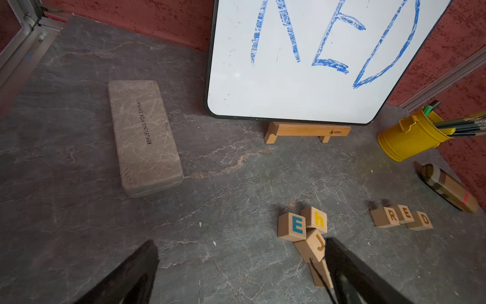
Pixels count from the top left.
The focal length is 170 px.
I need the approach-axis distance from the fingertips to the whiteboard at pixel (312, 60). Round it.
23 cm

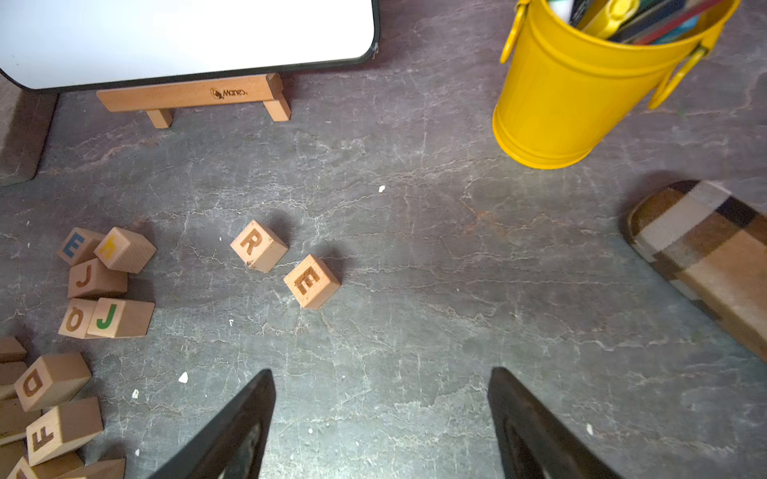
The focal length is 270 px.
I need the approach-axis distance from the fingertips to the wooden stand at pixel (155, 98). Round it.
23 cm

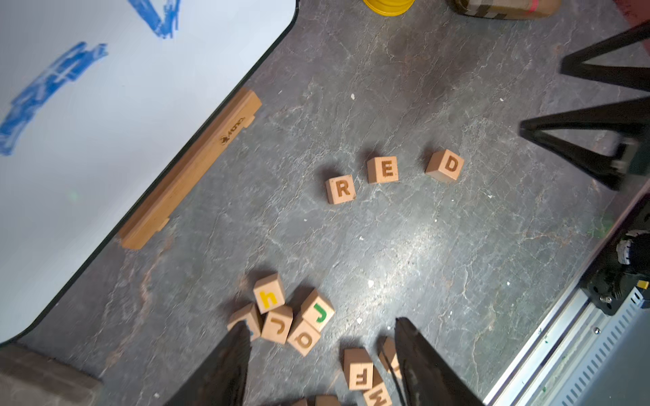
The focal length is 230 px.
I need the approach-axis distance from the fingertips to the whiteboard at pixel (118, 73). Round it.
12 cm

